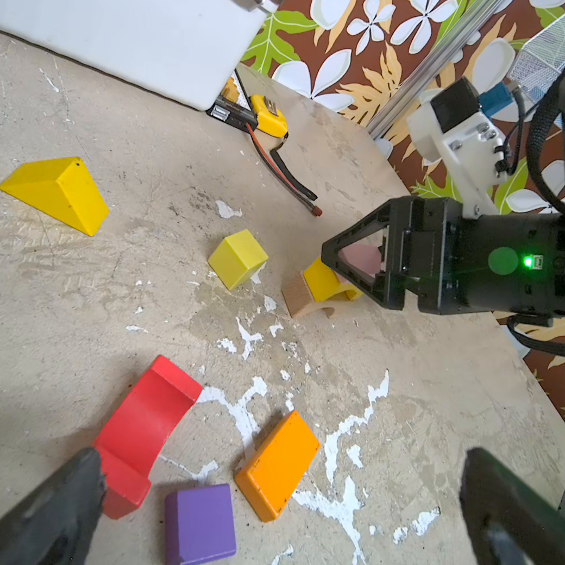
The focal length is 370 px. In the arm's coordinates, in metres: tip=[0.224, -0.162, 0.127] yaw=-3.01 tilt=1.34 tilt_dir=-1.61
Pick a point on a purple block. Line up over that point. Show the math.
Purple block: at (201, 526)
Spot straight below the gripper: (115, 563)
Error right in the picture ≈ 0.032 m
Error up in the picture ≈ 0.014 m
Picture right, in the arm's axes = (cos(yaw), sin(yaw)) = (cos(-3.01), sin(-3.01)) = (-0.991, -0.131)
Picture up, in the arm's axes = (-sin(yaw), cos(yaw)) = (0.131, -0.991)
Move = error right * picture right + error up * picture up = 0.032 * (-0.991, -0.131) + 0.014 * (0.131, -0.991) = (-0.030, -0.018) m
Target = tip + move = (0.224, -0.162) + (-0.030, -0.018) = (0.194, -0.180) m
Length of the move = sqrt((-0.030)^2 + (-0.018)^2) = 0.035 m
Lined up already (within 0.02 m)? 0.035 >= 0.02, so no
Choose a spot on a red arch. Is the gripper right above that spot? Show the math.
Red arch: at (146, 427)
Spot straight below the gripper: (115, 563)
Error right in the picture ≈ -0.005 m (measured parallel to the ground, though from here the point appears right of the landing spot)
Error up in the picture ≈ 0.050 m
Picture right, in the arm's axes = (cos(yaw), sin(yaw)) = (cos(-3.01), sin(-3.01)) = (-0.991, -0.131)
Picture up, in the arm's axes = (-sin(yaw), cos(yaw)) = (0.131, -0.991)
Move = error right * picture right + error up * picture up = -0.005 * (-0.991, -0.131) + 0.050 * (0.131, -0.991) = (0.012, -0.049) m
Target = tip + move = (0.224, -0.162) + (0.012, -0.049) = (0.236, -0.211) m
Length of the move = sqrt(0.012^2 + (-0.049)^2) = 0.050 m
Lined up (within 0.02 m)? 0.050 >= 0.02, so no
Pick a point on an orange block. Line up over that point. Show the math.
Orange block: at (277, 466)
Spot straight below the gripper: (115, 563)
Error right in the picture ≈ 0.076 m
Error up in the picture ≈ 0.047 m
Picture right, in the arm's axes = (cos(yaw), sin(yaw)) = (cos(-3.01), sin(-3.01)) = (-0.991, -0.131)
Picture up, in the arm's axes = (-sin(yaw), cos(yaw)) = (0.131, -0.991)
Move = error right * picture right + error up * picture up = 0.076 * (-0.991, -0.131) + 0.047 * (0.131, -0.991) = (-0.069, -0.057) m
Target = tip + move = (0.224, -0.162) + (-0.069, -0.057) = (0.155, -0.219) m
Length of the move = sqrt((-0.069)^2 + (-0.057)^2) = 0.089 m
Lined up already (within 0.02 m)? 0.089 >= 0.02, so no
